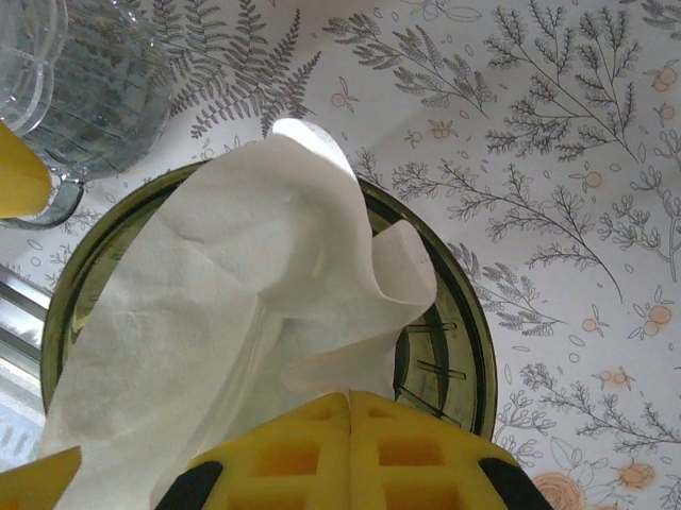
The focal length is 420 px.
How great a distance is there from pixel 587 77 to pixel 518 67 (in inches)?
1.59

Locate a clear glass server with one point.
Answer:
[86,86]

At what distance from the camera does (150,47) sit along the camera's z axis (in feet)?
0.818

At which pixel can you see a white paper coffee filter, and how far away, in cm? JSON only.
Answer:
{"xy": [235, 299], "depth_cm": 8.6}

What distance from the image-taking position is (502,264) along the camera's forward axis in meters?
0.256

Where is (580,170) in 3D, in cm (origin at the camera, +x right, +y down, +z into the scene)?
(14.2, -5.0, 24.7)

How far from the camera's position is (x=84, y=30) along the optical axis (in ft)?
0.653

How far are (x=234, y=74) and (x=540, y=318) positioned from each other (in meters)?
0.242

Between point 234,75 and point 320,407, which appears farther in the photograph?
point 234,75

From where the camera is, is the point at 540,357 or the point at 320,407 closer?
the point at 320,407

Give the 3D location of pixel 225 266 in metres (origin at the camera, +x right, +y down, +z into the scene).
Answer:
(-0.024, 0.002, 0.084)

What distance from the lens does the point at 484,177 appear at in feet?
0.823

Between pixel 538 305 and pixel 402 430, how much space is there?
217mm

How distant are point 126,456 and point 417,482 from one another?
0.058 m

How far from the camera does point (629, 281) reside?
252mm

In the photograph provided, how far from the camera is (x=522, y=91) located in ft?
0.799

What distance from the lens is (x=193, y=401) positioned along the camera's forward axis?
8.5 centimetres

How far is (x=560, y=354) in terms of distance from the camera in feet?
0.855

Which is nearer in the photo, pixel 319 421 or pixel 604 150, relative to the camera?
pixel 319 421
